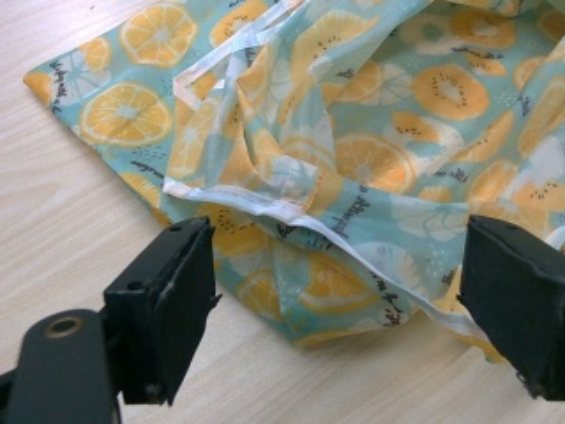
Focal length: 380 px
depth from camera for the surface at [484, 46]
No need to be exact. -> Approx. 24 centimeters.
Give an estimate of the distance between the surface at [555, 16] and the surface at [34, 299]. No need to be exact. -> Approx. 35 centimeters.
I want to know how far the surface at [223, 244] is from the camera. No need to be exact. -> Approx. 18 centimeters.
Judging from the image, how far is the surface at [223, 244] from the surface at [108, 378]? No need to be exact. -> Approx. 13 centimeters.
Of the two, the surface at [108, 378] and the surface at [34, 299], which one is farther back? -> The surface at [34, 299].
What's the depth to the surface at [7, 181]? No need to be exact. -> Approx. 22 centimeters.
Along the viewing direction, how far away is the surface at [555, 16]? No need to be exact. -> Approx. 25 centimeters.
